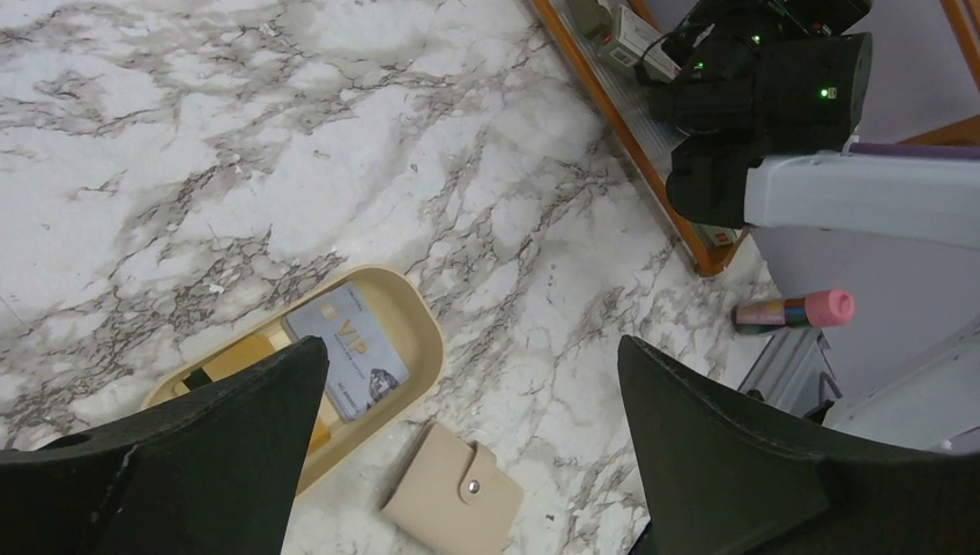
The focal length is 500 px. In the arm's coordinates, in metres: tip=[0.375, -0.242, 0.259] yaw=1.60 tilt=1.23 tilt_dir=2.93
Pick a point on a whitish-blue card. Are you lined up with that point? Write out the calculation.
Whitish-blue card: pixel (347, 364)
Going straight down, the gripper lands at: (290, 395)
Gap right in the picture ≈ 0.034 m
Gap up in the picture ≈ 0.021 m
Picture right, in the arm's axes = (cos(yaw), sin(yaw)) = (cos(1.60), sin(1.60)) = (-0.029, 1.000)
Picture up, in the arm's axes = (-sin(yaw), cos(yaw)) = (-1.000, -0.029)
Move = gap right × picture right + gap up × picture up = 0.034 × (-0.029, 1.000) + 0.021 × (-1.000, -0.029) = (-0.022, 0.033) m
New position = tip + move = (0.375, -0.242) + (-0.022, 0.033) = (0.353, -0.209) m
Distance to move = √((-0.022)² + 0.033²) = 0.040 m
Lined up (within 0.02 m)? 0.040 ≥ 0.02, so no
